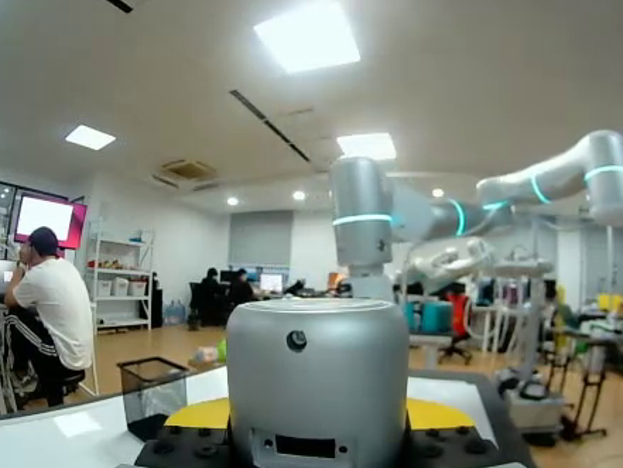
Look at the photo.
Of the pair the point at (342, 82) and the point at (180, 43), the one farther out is the point at (342, 82).
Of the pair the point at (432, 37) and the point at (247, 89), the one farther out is the point at (247, 89).
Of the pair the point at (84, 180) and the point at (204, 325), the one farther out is the point at (204, 325).
